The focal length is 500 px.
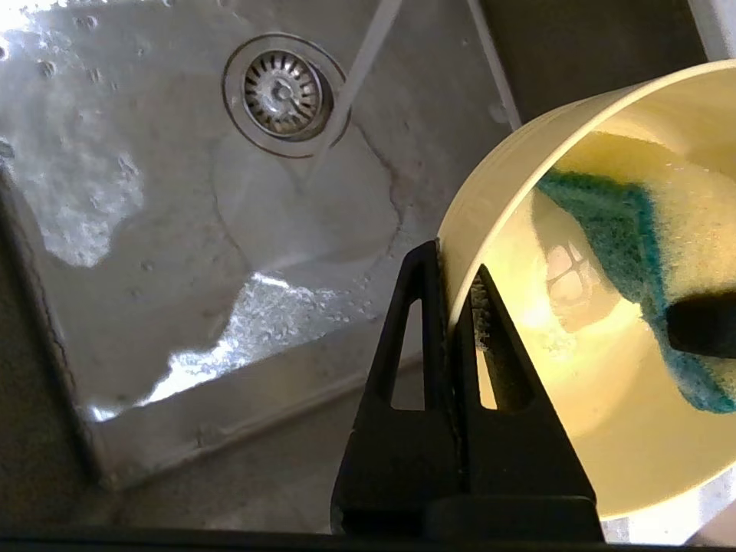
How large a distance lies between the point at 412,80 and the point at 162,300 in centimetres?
31.7

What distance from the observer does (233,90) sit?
442 mm

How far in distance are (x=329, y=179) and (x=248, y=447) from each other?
9.44 inches

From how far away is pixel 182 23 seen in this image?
432 millimetres

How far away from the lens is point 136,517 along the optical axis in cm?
33.3

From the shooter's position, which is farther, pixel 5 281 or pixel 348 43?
pixel 348 43

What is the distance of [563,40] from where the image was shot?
45.2cm

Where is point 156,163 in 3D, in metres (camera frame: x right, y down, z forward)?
(-0.171, -0.092, 0.414)

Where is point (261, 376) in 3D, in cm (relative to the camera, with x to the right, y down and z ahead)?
(-8.7, 8.3, 41.6)

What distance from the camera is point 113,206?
0.398m

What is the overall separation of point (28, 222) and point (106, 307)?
83 mm

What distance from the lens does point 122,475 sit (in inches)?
14.61

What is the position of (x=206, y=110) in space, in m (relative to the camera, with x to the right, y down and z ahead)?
(-0.137, -0.142, 0.432)

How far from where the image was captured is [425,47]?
1.668 ft

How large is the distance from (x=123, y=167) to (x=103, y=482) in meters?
0.240

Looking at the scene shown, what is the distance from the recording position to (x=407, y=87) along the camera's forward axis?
49.7 cm

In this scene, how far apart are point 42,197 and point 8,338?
0.398 feet

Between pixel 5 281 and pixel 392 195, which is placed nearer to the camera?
pixel 5 281

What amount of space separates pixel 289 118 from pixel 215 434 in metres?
0.279

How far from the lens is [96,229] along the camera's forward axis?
392 millimetres
